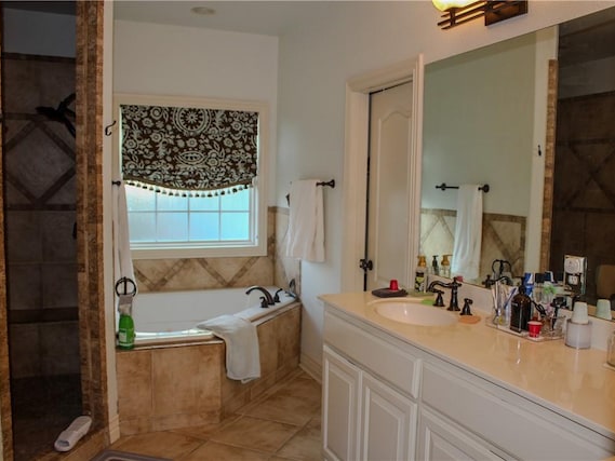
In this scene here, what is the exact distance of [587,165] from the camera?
185cm

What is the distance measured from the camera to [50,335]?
369 centimetres

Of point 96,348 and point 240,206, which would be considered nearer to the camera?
point 96,348

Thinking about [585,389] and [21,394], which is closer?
[585,389]

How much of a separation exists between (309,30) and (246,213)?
160 cm

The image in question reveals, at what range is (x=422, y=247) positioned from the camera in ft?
8.86

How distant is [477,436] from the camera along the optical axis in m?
1.60

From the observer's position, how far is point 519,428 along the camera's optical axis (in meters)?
1.45

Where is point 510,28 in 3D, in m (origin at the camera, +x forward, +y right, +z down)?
(2.13, 0.78, -0.78)

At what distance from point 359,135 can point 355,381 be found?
1.57m

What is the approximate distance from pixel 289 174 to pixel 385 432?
265 cm

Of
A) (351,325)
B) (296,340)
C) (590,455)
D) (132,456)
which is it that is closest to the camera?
(590,455)

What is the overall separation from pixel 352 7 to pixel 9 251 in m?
2.69

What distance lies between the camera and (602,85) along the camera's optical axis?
1.80 m

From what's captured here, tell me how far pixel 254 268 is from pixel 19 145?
198 centimetres

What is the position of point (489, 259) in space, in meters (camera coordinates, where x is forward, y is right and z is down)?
(2.31, 0.76, 0.12)

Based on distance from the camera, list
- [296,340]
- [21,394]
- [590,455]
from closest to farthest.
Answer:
[590,455], [21,394], [296,340]

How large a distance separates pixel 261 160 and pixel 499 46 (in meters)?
2.71

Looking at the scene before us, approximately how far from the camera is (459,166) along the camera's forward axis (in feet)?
8.13

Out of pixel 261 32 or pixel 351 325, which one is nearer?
pixel 351 325

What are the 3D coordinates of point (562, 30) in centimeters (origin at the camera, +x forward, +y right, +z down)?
(192, 88, -69)

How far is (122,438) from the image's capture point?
3.00m

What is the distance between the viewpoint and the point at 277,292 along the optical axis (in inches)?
167
